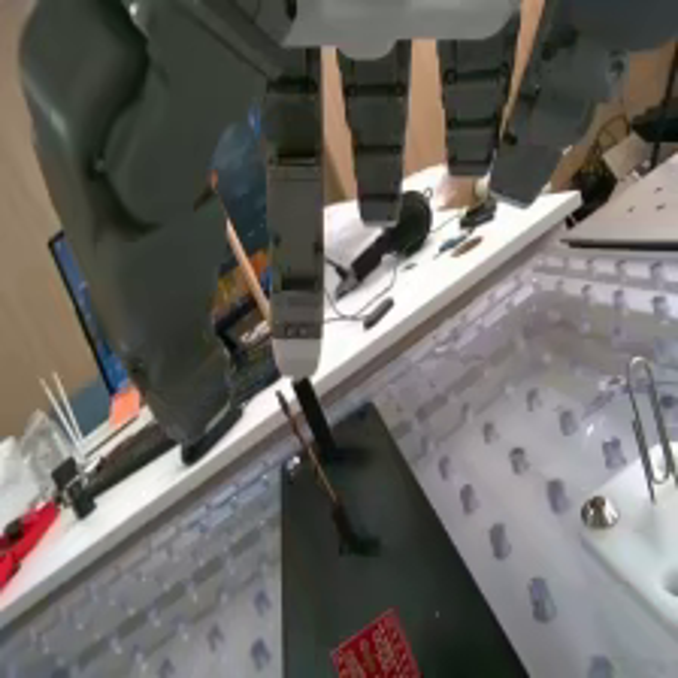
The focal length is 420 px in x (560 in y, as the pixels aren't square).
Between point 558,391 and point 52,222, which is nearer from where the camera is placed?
point 558,391

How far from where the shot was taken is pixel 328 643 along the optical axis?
14.4 centimetres

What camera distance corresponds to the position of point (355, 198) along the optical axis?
8.061ft

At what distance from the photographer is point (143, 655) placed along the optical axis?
0.213m

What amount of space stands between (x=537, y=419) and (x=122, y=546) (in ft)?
2.014

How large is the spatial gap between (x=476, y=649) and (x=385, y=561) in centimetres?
5.0

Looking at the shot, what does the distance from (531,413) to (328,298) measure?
2.840 ft

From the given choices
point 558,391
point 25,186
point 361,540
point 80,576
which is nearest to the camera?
point 361,540

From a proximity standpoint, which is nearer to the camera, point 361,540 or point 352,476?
point 361,540

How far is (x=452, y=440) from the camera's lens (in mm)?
212

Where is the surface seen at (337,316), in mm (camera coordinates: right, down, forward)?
(-12, -32, 841)

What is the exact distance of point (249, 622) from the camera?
0.188 meters

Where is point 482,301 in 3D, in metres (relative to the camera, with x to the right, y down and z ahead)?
(0.111, -0.022, 0.330)

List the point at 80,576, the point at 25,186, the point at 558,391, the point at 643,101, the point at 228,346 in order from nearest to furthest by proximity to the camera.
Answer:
1. the point at 558,391
2. the point at 80,576
3. the point at 228,346
4. the point at 25,186
5. the point at 643,101

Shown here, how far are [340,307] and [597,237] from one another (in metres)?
0.627

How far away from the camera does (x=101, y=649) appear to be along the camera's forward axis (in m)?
0.238

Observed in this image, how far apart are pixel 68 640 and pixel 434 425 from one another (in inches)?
10.13

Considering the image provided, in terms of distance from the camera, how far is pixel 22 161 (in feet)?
7.698

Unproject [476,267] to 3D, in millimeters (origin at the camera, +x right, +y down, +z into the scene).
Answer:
(203, -80, 632)

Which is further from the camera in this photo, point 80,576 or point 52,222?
point 52,222

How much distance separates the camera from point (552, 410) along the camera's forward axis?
189 millimetres

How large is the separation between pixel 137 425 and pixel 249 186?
0.563 m

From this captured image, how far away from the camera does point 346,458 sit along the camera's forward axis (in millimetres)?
235
